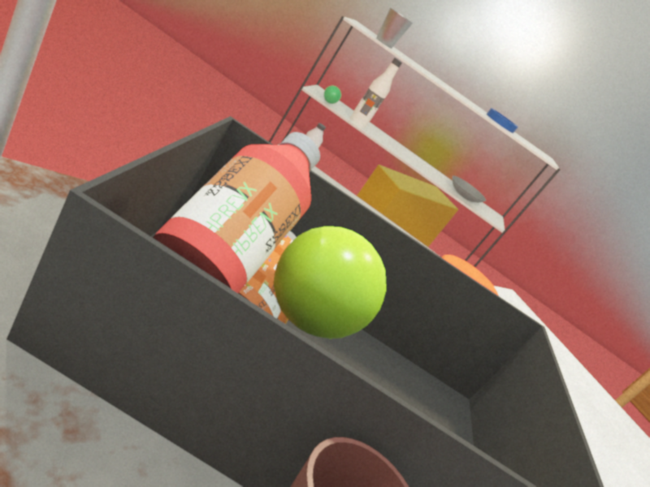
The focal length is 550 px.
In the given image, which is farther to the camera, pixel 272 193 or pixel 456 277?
pixel 456 277

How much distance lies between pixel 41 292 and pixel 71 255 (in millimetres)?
37

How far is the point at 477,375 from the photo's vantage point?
0.588 meters

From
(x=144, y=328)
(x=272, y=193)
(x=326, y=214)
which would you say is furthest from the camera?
(x=326, y=214)

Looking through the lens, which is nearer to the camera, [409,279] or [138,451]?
[138,451]

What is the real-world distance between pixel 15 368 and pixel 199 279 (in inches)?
5.32

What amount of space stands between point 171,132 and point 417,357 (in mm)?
2458

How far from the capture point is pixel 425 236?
2.832m

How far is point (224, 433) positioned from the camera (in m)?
0.343

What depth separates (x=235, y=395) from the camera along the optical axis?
33.0cm

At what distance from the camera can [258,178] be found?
35.2 centimetres

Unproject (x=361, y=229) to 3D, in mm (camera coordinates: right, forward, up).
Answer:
(36, 550, 14)

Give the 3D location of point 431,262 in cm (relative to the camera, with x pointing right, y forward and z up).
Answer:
(10.6, 54.9, -1.9)

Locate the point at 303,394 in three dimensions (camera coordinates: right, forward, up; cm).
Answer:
(-1.3, 32.1, -8.9)

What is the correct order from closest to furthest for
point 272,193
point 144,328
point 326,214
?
point 144,328 < point 272,193 < point 326,214

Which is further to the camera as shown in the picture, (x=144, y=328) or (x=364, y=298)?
(x=364, y=298)

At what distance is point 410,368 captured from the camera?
0.584 metres

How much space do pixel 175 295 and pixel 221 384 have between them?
0.062 meters

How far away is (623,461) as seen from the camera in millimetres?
704

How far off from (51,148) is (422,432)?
2122 mm

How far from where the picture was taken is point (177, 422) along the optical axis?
1.137ft

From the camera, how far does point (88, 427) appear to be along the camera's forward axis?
33.0cm

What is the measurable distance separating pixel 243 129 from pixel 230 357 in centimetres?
27.9
